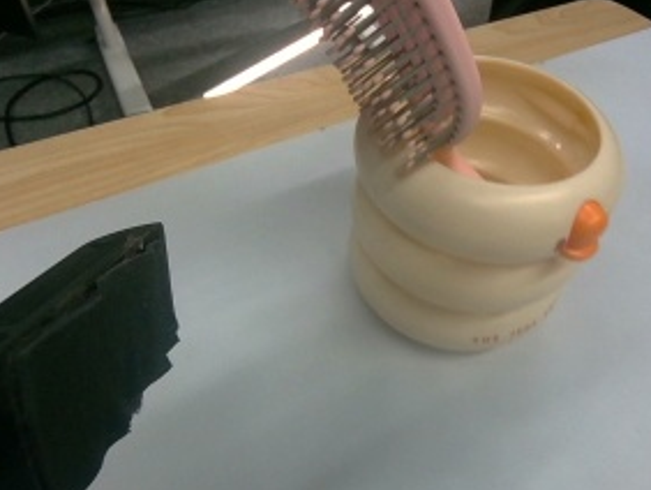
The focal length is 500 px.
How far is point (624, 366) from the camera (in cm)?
23.2
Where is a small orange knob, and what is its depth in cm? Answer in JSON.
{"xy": [580, 246], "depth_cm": 16.9}
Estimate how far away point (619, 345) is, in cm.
23.9
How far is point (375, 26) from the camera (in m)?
0.129
